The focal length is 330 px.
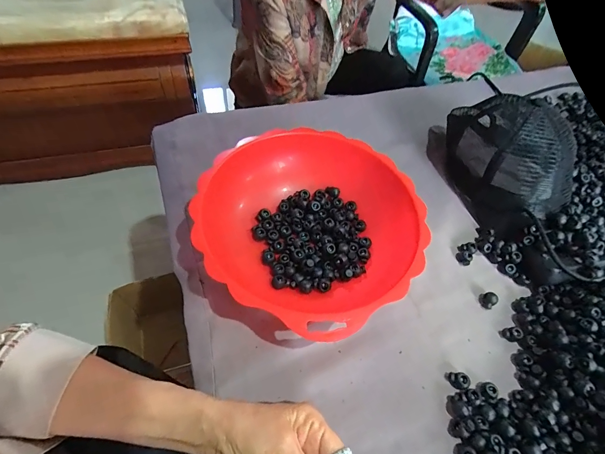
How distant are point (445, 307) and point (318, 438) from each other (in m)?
0.21

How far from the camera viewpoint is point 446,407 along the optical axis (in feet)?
1.06

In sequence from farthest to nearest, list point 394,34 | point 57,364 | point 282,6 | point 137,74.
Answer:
point 394,34 → point 137,74 → point 282,6 → point 57,364

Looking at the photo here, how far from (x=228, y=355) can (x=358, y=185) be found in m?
0.26

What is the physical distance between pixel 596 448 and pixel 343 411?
216 mm

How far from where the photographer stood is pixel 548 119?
42.4 centimetres

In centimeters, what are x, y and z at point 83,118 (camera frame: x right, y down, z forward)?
(-62.5, -31.0, 95.0)

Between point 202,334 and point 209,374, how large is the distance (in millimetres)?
40

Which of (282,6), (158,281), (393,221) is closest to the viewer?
(393,221)

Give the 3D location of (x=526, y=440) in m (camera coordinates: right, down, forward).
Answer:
(0.200, 0.191, 0.297)

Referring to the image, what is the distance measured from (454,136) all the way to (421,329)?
32.5cm

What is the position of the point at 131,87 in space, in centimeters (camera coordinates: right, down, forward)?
(-47.3, -38.6, 92.0)

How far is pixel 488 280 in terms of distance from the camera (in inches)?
16.15

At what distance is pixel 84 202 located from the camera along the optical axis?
1.21 meters

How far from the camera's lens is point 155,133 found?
19.75 inches

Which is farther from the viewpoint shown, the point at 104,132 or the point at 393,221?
the point at 104,132

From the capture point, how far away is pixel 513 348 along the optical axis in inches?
14.36

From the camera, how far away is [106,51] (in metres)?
0.82

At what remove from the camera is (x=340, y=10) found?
2.647 ft

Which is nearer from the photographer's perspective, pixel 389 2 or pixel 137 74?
pixel 137 74

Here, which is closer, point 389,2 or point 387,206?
point 387,206

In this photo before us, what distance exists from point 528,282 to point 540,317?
0.04 metres

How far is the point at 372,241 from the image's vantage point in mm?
406
